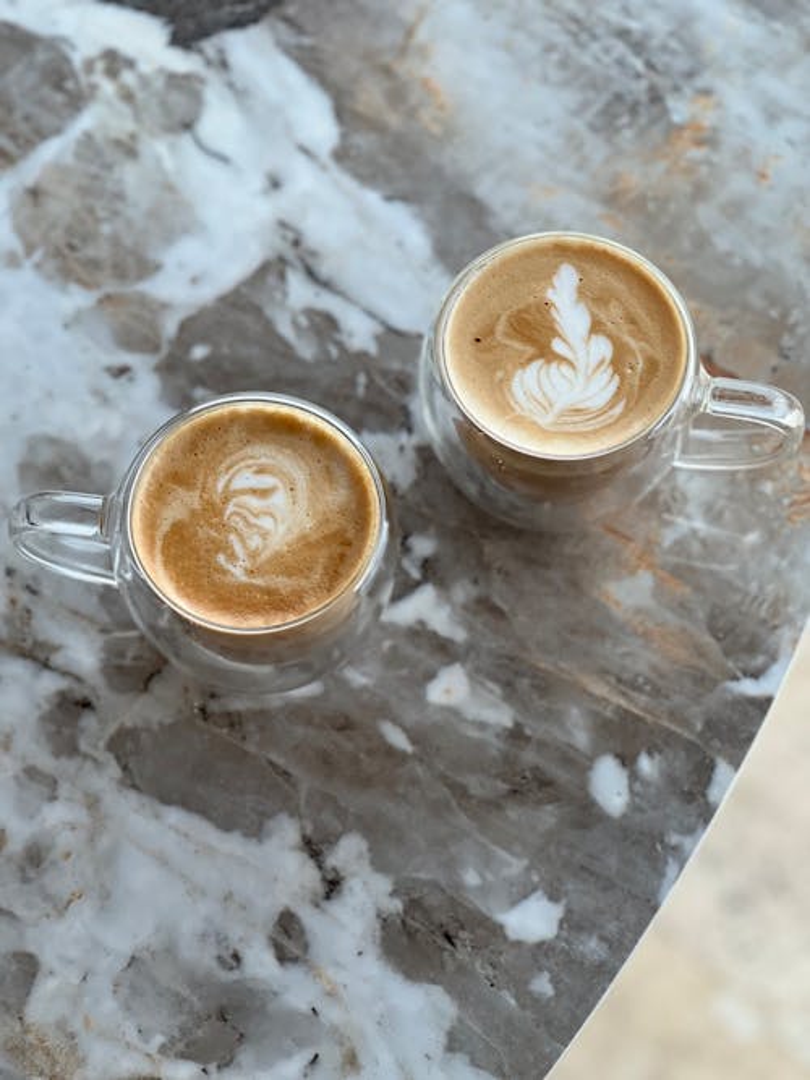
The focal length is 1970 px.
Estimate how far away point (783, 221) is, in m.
0.679
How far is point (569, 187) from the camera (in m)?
0.683
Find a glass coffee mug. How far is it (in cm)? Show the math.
Location: (234, 540)
Edges: (10, 523), (392, 552)
Apparent size = sqrt((392 - 10)^2 + (552 - 523)^2) = 383 px
Physical size ≈ 12.2 cm
Distance = focal length * physical size / apparent size = 1970 * 12.2 / 383 = 62.8 cm
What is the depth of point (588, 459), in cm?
62.2
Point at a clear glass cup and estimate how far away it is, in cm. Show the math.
Location: (182, 633)
Edges: (13, 517), (373, 624)
Apparent size = sqrt((373 - 13)^2 + (624 - 517)^2) = 376 px
Physical size ≈ 12.1 cm
Distance = focal length * physical size / apparent size = 1970 * 12.1 / 376 = 63.4 cm
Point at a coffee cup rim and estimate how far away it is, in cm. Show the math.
Location: (274, 400)
Edges: (125, 478), (387, 540)
Apparent size = sqrt((387 - 125)^2 + (540 - 478)^2) = 269 px
Physical size ≈ 8.5 cm
Distance = focal length * physical size / apparent size = 1970 * 8.5 / 269 = 62.2 cm
